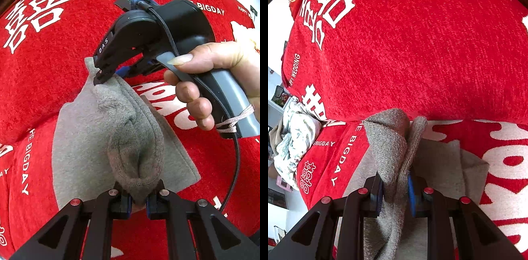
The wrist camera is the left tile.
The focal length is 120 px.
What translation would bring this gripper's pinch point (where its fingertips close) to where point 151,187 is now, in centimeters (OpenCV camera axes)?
(0.6, 0.0, -4.6)

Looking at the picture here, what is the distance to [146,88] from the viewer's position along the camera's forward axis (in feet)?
1.266

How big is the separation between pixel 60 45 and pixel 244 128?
39.2 centimetres

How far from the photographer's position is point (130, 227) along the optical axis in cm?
13.9

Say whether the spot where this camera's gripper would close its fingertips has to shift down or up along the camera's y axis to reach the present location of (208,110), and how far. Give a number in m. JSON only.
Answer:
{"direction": "up", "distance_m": 0.058}

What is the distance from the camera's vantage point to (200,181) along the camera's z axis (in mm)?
166

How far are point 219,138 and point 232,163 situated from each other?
6.0cm

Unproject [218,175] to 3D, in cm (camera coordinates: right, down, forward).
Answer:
(15.3, 7.8, 16.4)

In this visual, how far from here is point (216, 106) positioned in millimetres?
83

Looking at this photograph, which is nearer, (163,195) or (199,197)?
(163,195)

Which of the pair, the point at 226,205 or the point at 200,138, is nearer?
the point at 226,205

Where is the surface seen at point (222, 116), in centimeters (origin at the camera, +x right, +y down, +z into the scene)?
(7.6, -1.2, 8.1)

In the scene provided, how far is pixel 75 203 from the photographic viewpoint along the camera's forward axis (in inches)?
2.60

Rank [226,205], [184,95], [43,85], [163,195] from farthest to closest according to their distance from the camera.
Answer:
[43,85], [226,205], [184,95], [163,195]

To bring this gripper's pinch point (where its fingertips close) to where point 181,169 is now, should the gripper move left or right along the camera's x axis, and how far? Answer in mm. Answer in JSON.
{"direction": "right", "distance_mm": 70}

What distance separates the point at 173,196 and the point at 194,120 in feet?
0.734

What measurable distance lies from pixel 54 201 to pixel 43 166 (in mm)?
104

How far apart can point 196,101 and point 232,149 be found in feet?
0.641

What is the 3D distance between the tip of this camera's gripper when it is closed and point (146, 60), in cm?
13.1

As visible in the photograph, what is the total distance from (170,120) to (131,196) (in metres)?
0.216

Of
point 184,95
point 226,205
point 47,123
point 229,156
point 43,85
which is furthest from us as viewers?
point 47,123

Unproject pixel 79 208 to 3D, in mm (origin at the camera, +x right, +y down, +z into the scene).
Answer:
(-34, 49, 63)

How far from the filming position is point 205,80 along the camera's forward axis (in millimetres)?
82

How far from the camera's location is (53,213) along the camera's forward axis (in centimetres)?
16.0

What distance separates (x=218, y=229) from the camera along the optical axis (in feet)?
0.127

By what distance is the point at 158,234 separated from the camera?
12.6cm
